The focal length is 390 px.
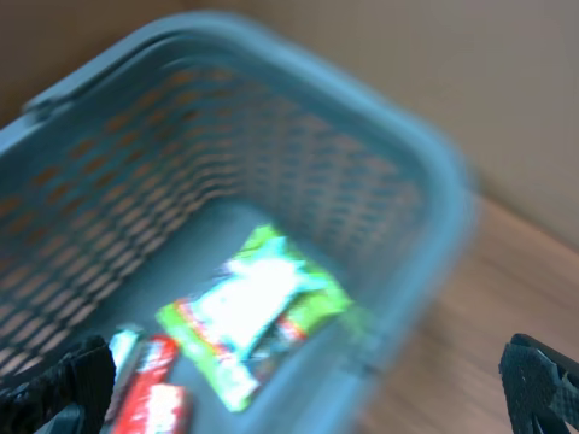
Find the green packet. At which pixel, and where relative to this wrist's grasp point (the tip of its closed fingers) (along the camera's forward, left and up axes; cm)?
(255, 306), offset (33.5, 4.1, -6.4)

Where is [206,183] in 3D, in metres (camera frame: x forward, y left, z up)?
(0.508, 0.105, 0.043)

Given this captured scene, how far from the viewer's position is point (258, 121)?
384mm

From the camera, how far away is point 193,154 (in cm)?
45.1

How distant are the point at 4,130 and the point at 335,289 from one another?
1.160 ft

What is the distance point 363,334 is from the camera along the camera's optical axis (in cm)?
22.5

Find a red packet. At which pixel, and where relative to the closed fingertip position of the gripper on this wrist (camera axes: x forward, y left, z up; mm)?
[153,392], offset (311, 143, -146)

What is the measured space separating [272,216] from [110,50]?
11.13 inches

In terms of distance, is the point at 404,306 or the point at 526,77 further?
the point at 526,77

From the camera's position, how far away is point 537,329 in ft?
1.641

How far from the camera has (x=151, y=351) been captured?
0.441 meters

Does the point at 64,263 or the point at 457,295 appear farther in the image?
the point at 457,295

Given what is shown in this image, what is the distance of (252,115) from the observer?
380 mm

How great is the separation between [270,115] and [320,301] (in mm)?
224

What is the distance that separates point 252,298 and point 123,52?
26.7 cm

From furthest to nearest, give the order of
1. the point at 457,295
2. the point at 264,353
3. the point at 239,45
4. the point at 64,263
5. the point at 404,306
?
the point at 457,295 → the point at 264,353 → the point at 64,263 → the point at 239,45 → the point at 404,306

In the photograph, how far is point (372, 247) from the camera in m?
0.412

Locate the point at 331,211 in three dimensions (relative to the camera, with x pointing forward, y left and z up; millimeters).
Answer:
(421, -45, 6)

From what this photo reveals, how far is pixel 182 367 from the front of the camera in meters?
0.445
